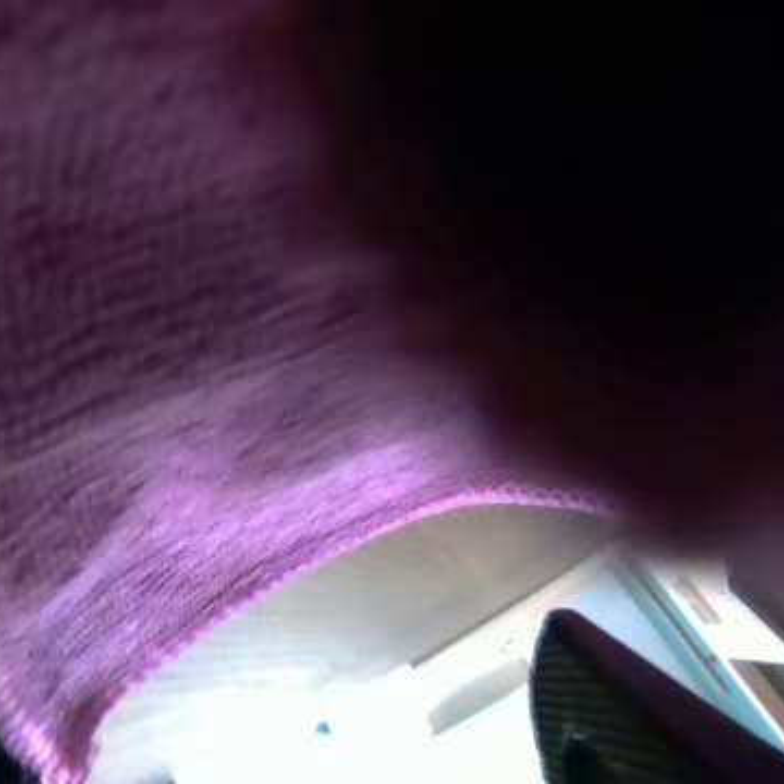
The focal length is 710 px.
**Question:** How far left or right, up or down, and forward or back must the fingertips move to reach the purple cloth at [155, 421]?
**Answer:** Left: 1.3 cm, then up: 3.6 cm, then back: 0.4 cm

